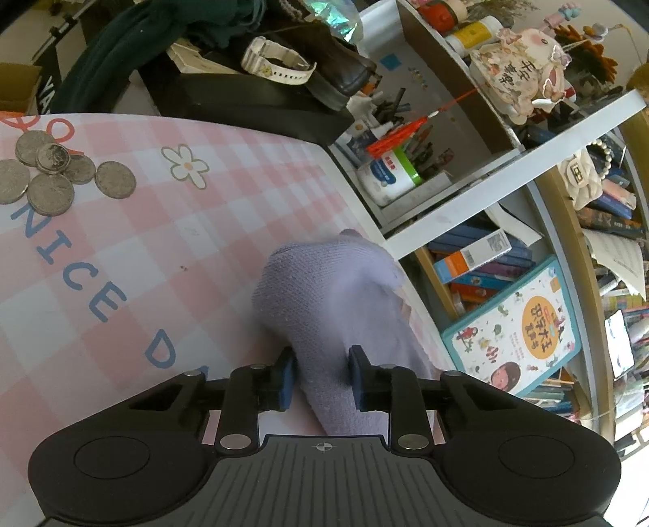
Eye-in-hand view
Q: distance the surface at [140, 369] and the surface at [196, 50]
Use mm. Leave out the unit.
A: 303
Q: Give me the range from the camera to the surface at [460, 352]. Use mm. Leave out the unit.
A: 498
Q: Is the surface at [196, 50] less than 100 millimeters out from the lens?
A: no
Q: Seen from the camera, which is farther off, the surface at [420, 308] or the surface at [209, 385]?
A: surface at [420, 308]
Q: How much distance separates the camera from the surface at [140, 369]? Use mm. Leave out the unit.
A: 95
Q: How far is the surface at [183, 163] from where the picture was taken? Use mm. Leave out the unit.
A: 167
